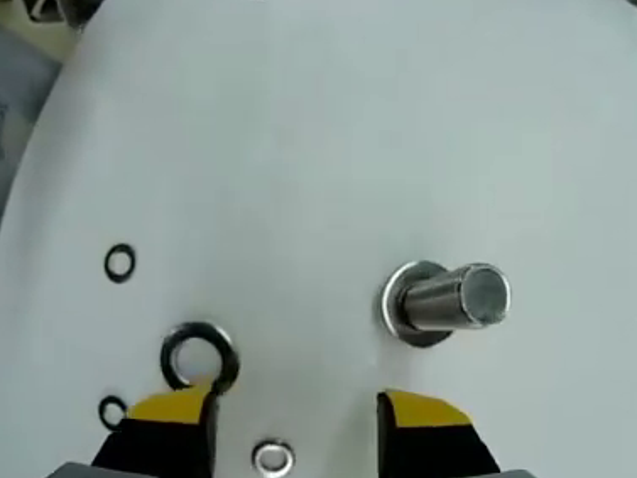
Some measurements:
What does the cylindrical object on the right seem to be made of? Shiny metal
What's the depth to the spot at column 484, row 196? roughly 0.172 metres
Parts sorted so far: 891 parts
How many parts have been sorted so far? 891 parts
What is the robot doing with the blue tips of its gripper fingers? The tips are yellow and black, not blue.
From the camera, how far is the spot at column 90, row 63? roughly 0.184 metres
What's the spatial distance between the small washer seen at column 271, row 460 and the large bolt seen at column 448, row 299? roughly 0.106 metres
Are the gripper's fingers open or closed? The gripper's fingers are open, with a gap between them.
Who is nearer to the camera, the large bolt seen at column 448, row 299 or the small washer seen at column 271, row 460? the large bolt
